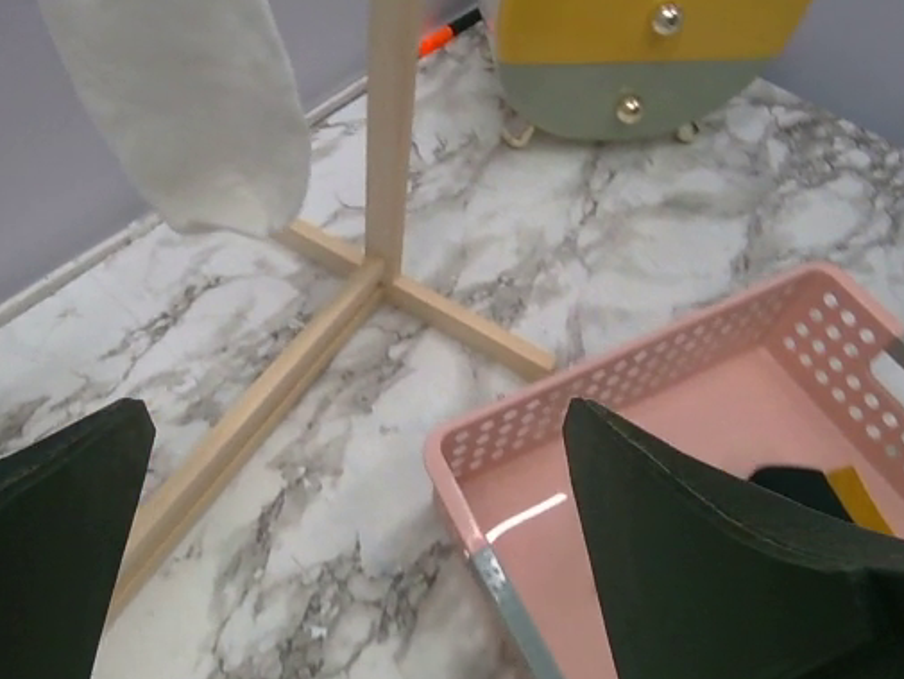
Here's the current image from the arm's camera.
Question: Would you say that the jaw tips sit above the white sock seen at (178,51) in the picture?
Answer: No.

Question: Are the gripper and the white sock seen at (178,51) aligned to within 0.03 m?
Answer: no

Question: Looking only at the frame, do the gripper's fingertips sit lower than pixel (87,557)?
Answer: No.

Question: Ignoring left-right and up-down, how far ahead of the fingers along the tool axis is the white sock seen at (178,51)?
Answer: Around 4.7 in forward.

